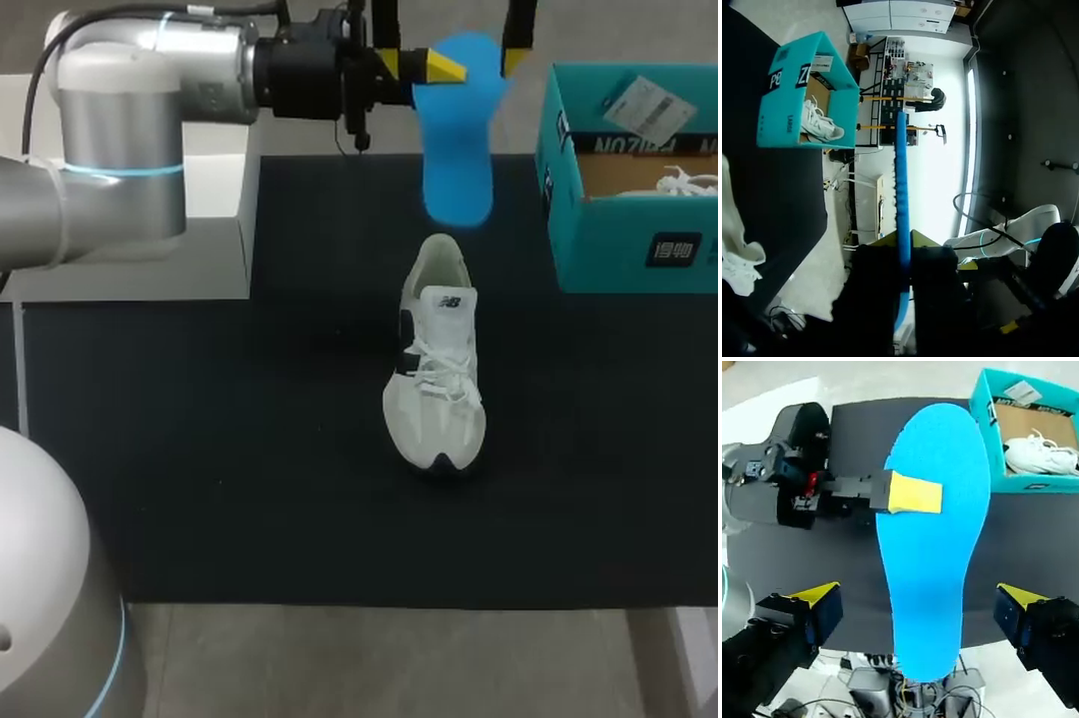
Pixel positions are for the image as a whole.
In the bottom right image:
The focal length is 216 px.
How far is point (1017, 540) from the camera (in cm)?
52.6
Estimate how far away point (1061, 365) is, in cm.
156.6
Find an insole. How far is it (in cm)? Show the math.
Position in the image: (928, 546)
Endpoints: (877, 532), (974, 550)
Apparent span = sqrt((974 - 877)^2 + (550 - 532)^2) = 99 px
Actual span ≈ 7.5 cm
Depth = focal length * actual span / apparent span = 216 * 7.5 / 99 = 16.4 cm
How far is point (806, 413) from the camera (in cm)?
15.3
